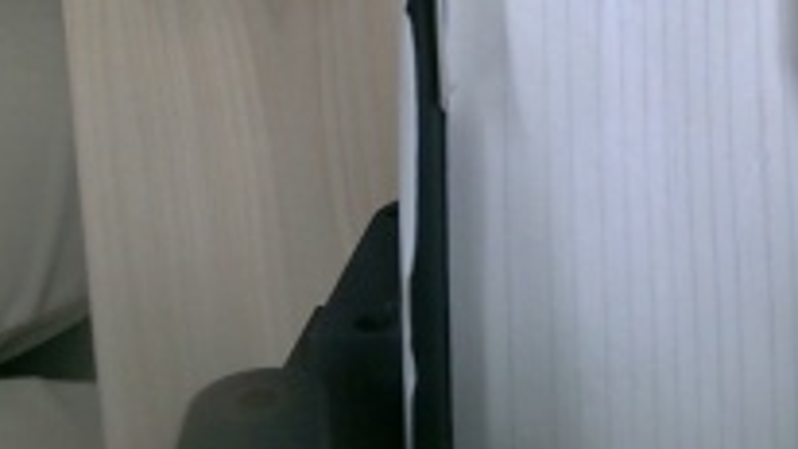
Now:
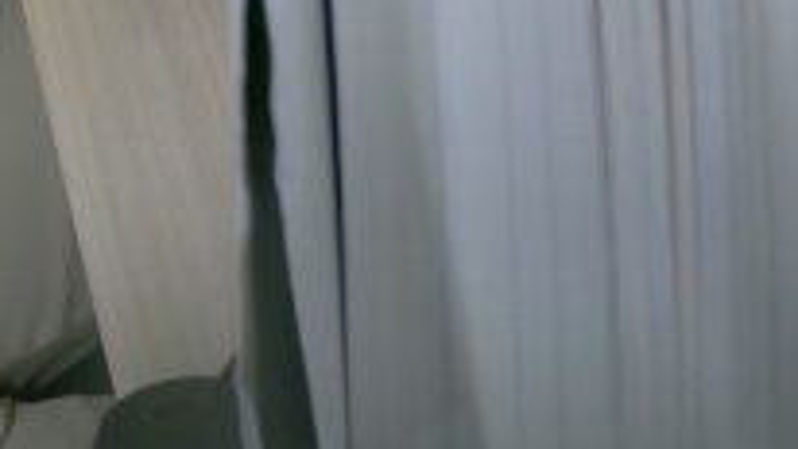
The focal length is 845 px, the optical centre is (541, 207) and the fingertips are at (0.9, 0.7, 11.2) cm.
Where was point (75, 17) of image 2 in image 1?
[113, 25]
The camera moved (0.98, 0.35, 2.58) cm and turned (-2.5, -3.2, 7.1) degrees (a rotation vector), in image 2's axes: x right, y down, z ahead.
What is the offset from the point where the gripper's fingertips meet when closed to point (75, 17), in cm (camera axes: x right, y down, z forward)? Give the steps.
In image 1: (113, 25)
Lens distortion: small
Corrected for the turn = (113, 25) rotated by (2.5, 3.2, -7.1) degrees = (146, 42)
Shift in x = 146 - 75 = 71 px
Pixels from centre = 146 - 541 = -395 px
Depth = (focal length * move right - pixels from centre * move ahead) / shift = (845 * 0.98 - (-395) * 2.58) / 71 = (828.1 - (-1019.1)) / 71 = 1847.2 / 71 = 26.0 cm
Right of the camera = (x - centre x) * depth / focal length = (75 - 541) * 26.0 / 845 = -14.3 cm
Down from the camera = (y - centre y) * depth / focal length = (17 - 207) * 26.0 / 845 = -5.8 cm
Offset = (right, down, depth) - fingertips = (-14.3, -5.8, 26.0) - (0.9, 0.7, 11.2) = (-15.2, -6.5, 14.8) cm
Between the fingers? no
